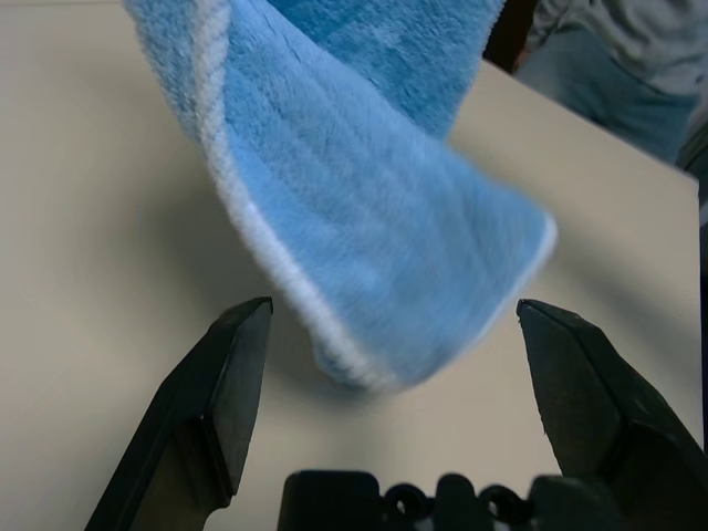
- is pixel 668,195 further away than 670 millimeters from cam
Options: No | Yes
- No
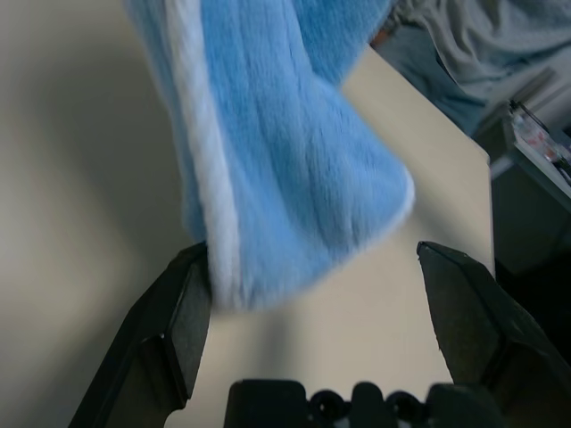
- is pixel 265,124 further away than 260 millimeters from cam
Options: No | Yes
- No
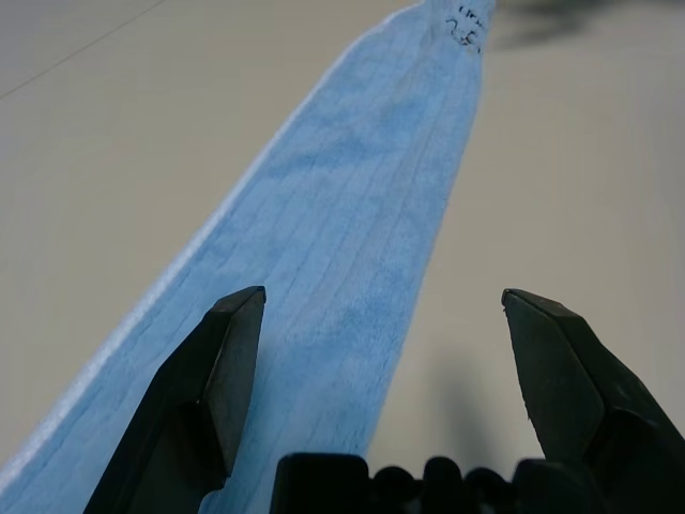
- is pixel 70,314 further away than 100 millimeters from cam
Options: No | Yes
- Yes
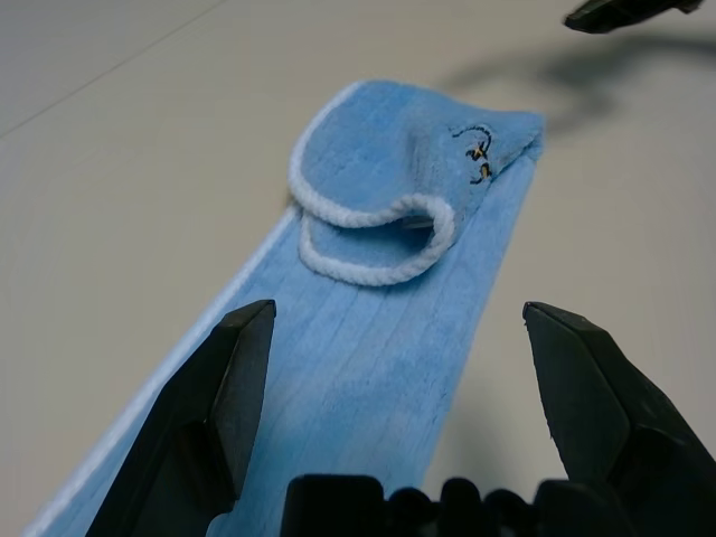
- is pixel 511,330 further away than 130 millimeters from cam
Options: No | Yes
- Yes
